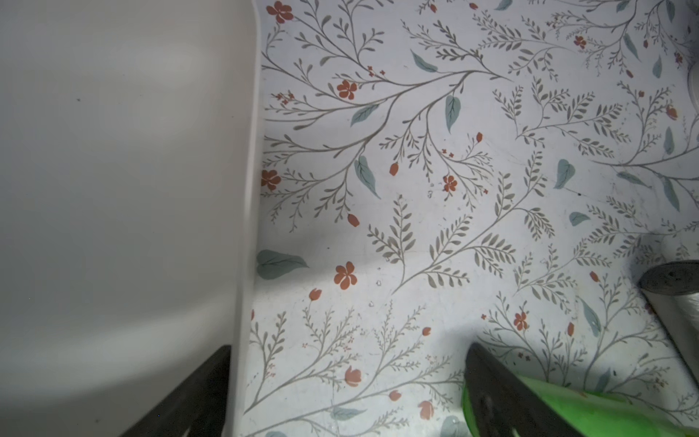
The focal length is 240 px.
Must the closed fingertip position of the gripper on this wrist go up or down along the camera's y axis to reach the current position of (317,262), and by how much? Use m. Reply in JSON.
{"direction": "up", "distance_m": 0.023}

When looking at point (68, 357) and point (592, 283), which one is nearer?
point (68, 357)

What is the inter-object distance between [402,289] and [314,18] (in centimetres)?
20.9

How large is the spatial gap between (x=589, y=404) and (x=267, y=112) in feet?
0.918

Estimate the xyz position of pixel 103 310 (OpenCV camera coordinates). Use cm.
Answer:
(-13.4, 4.7, 13.3)

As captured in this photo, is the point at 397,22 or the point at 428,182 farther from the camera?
the point at 397,22

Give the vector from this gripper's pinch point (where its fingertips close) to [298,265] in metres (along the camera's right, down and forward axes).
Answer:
(-0.033, -0.021, 0.066)

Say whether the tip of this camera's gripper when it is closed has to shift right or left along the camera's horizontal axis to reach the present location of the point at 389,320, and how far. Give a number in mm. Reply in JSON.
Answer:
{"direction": "right", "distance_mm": 28}

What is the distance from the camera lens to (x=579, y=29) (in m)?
0.257

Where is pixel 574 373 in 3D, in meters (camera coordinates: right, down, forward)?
(0.178, 0.115, 0.193)

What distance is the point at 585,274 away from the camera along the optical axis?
0.687 ft

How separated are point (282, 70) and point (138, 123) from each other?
0.098 m

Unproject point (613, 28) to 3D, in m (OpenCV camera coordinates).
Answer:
(0.290, -0.195, 0.268)

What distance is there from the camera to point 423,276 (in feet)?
0.584

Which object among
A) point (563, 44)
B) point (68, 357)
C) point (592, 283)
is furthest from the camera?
point (563, 44)

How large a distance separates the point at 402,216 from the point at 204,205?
0.436 feet

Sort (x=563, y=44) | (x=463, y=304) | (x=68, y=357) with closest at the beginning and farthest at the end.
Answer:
(x=68, y=357) → (x=463, y=304) → (x=563, y=44)

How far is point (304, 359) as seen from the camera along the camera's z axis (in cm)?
15.4

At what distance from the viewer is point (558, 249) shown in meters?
0.208

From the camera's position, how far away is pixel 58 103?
13.9 cm

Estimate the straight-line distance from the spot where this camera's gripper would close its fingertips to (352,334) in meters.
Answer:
0.070

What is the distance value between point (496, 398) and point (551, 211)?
7.72 inches

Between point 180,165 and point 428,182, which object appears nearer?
point 180,165

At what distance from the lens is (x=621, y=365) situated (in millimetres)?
203

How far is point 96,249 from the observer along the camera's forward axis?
136mm

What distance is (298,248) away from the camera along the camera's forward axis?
162 mm

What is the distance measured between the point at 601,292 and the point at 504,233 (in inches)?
4.12
